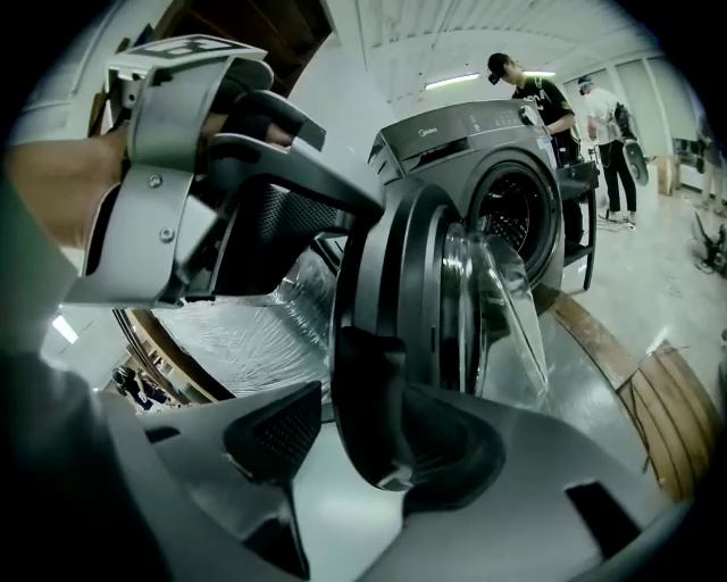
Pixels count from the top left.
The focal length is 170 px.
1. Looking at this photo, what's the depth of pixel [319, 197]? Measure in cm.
10.1
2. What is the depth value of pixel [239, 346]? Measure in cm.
48.0
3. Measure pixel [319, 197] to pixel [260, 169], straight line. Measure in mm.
40
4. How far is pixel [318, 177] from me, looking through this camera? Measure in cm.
9.0
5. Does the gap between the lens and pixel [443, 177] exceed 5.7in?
Yes
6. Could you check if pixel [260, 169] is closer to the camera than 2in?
No
